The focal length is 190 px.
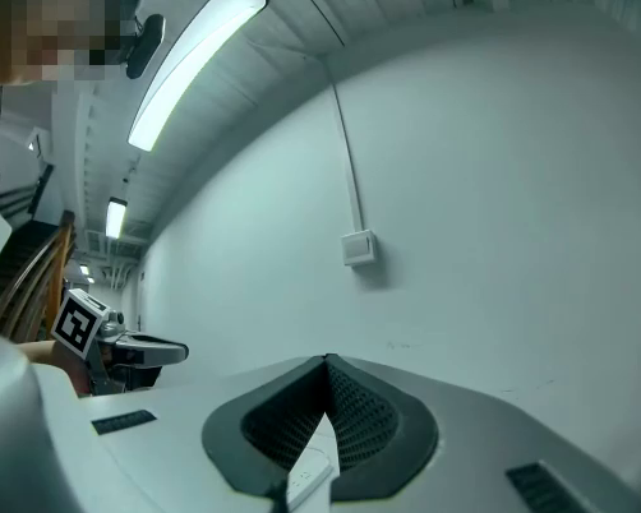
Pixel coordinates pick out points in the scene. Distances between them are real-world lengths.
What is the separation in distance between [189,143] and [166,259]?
45.33 inches

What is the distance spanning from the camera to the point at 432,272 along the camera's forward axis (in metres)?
0.425

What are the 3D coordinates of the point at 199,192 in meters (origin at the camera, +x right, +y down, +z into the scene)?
(-0.987, -0.534, 1.397)

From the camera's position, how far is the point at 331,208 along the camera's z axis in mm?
626

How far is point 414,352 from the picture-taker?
412 mm

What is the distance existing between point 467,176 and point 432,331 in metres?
0.396

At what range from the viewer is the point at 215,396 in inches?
33.60

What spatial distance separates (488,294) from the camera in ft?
1.132

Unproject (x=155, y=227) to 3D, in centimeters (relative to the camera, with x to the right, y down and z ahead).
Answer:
(-245.2, -44.1, 233.9)

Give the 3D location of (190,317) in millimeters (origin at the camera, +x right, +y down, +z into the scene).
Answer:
(-876, 407, 1128)

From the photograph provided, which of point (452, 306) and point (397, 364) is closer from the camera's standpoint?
point (452, 306)

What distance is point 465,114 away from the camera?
1.363 feet

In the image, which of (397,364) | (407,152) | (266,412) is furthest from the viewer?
(407,152)

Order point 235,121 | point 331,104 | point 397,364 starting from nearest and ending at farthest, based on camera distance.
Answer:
point 397,364 < point 331,104 < point 235,121

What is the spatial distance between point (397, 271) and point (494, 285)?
0.232m

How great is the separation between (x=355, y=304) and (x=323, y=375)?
441 mm

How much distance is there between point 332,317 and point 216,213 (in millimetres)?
998

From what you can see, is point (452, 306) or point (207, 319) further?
point (207, 319)

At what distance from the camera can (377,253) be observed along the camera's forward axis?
51.3cm

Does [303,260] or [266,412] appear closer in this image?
[266,412]

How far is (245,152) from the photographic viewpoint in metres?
1.062

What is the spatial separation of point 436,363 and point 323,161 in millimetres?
728

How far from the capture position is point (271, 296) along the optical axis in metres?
0.713
